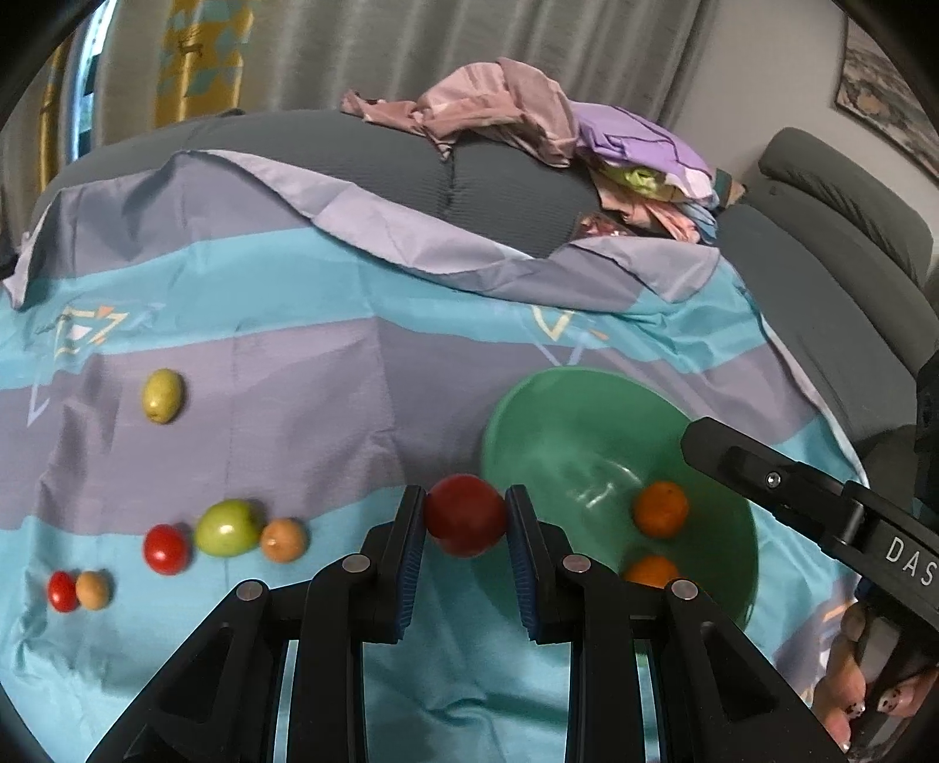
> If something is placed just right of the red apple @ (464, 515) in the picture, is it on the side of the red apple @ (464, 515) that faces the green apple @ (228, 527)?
No
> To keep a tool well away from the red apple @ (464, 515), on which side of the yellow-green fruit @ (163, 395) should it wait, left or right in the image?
Left
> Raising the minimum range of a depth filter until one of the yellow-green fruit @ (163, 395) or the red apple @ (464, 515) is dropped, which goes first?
The red apple
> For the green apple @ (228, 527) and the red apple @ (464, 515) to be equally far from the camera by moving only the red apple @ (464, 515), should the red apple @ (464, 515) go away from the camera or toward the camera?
Away from the camera
